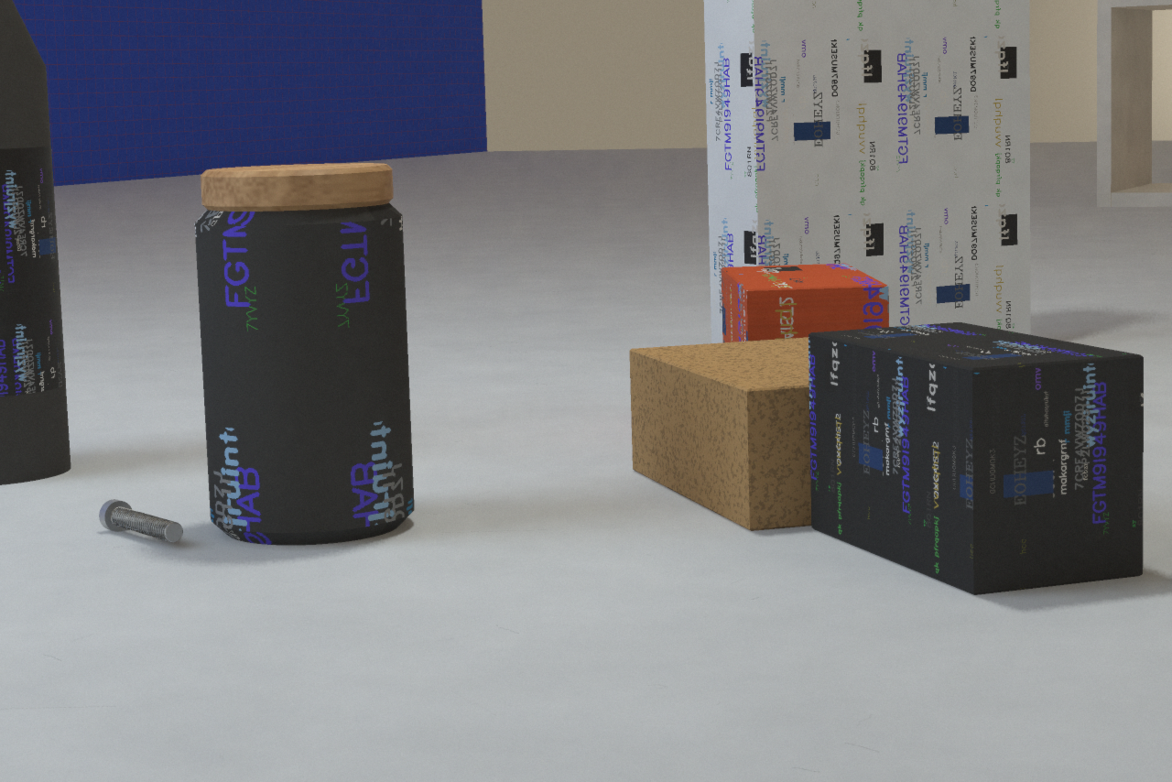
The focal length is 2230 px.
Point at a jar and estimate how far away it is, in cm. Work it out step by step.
Location: (304, 352)
Endpoints: (296, 165), (311, 544)
Apparent span = √((311 - 296)² + (544 - 165)²) = 379 px
Actual span ≈ 14.3 cm
Distance = focal length × actual span / apparent span = 2230 × 14.3 / 379 = 84.1 cm
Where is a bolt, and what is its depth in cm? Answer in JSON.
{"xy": [137, 522], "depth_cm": 86.4}
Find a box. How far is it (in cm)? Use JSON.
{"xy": [979, 453], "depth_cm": 72.6}
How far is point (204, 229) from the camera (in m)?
0.843
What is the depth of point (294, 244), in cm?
82.6
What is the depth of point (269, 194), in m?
0.827
